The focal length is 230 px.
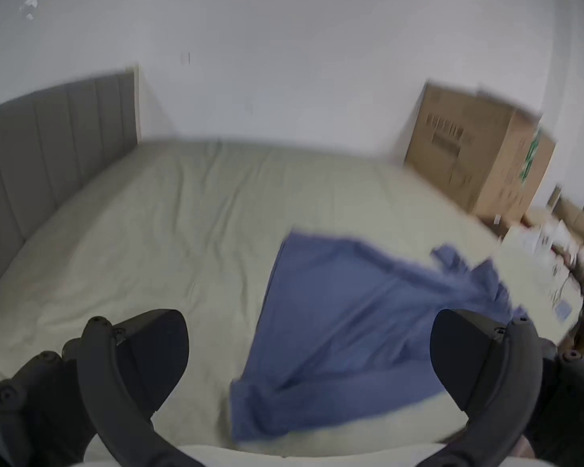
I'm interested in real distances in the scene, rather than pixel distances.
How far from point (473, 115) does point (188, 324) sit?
1176 millimetres

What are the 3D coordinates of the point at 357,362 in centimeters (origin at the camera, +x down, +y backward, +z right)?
(20.0, -30.3, 9.5)

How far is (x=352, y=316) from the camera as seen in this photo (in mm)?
370

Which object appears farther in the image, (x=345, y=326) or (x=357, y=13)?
(x=357, y=13)

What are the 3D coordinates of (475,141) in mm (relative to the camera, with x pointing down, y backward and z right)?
(-365, -682, 762)

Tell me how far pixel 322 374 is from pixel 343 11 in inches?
50.91

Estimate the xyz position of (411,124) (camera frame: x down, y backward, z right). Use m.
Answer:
(-0.617, -1.075, 0.683)

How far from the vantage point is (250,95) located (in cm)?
92.6

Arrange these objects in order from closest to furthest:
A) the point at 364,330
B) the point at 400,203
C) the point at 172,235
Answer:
the point at 364,330, the point at 172,235, the point at 400,203

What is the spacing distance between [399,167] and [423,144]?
0.630ft

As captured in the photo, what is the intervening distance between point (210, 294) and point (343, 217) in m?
0.41

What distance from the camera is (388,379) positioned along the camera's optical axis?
0.28 m

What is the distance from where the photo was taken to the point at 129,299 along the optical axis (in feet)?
1.08

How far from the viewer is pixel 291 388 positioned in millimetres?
269

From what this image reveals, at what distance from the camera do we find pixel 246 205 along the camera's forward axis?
0.60m

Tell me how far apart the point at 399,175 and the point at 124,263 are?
3.632ft

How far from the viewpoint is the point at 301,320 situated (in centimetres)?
35.8

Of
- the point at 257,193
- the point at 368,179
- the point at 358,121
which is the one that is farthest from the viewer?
the point at 358,121

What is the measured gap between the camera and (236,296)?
0.38 m

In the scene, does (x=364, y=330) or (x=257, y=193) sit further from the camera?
(x=257, y=193)

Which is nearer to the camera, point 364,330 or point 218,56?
point 364,330

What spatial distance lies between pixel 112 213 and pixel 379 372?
0.69 meters

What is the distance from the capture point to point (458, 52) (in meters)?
0.77
